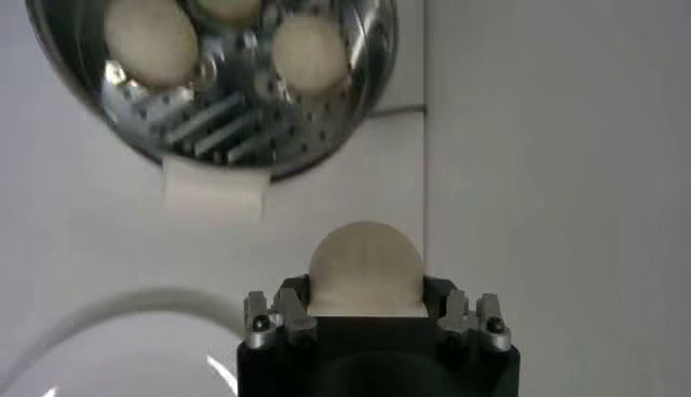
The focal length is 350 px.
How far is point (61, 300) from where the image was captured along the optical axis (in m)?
0.41

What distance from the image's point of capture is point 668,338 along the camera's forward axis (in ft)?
0.79

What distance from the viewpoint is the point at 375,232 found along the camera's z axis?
0.23 metres

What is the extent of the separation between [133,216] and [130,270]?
66 millimetres

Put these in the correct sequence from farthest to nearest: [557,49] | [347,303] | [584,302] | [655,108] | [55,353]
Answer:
[55,353] > [557,49] > [584,302] > [655,108] > [347,303]

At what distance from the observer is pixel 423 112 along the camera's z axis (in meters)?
0.57

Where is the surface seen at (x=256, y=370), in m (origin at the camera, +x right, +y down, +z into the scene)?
(-0.035, 0.064, 0.132)

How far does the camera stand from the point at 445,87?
0.53 meters

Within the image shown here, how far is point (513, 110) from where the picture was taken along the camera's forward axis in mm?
401

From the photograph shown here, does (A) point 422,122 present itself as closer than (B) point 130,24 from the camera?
No

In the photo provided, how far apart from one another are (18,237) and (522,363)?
1.869ft

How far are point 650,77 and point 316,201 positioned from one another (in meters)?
0.38

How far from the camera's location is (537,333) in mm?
346

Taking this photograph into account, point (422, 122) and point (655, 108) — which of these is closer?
point (655, 108)

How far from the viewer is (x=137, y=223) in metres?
0.44

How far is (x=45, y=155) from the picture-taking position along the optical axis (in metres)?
0.41

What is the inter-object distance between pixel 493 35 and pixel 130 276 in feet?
1.78

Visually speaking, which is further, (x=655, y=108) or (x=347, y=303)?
(x=655, y=108)

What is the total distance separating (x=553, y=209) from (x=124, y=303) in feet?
1.60

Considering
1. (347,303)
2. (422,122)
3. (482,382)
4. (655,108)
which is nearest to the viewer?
(482,382)

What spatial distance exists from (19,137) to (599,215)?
0.61 meters

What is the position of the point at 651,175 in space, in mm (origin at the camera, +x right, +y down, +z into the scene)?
(224, -18, 259)

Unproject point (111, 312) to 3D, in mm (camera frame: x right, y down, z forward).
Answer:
(-282, 133, 416)
